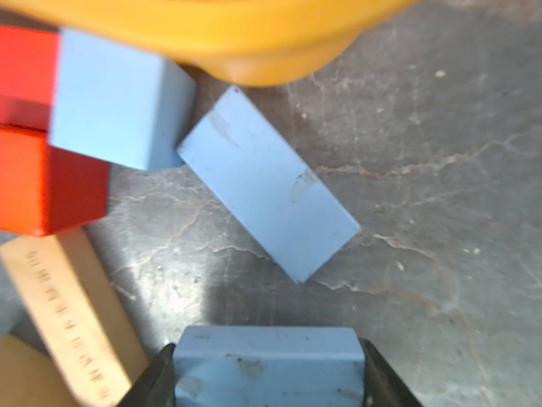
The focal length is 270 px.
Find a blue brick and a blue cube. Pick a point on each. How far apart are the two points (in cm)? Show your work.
Blue brick: at (265, 381), depth ~ 7.9 cm
Blue cube: at (233, 150), depth ~ 8.8 cm
Difference in the image plane ~ 6.7 cm
Depth difference = 8.8 - 7.9 = 0.9 cm
Distance = sqrt(difference in the image plane**2 + depth difference**2) = sqrt(6.7**2 + 0.9**2) = 6.8 cm
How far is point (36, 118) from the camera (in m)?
0.090
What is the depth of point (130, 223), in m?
0.109
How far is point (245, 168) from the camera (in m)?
0.088
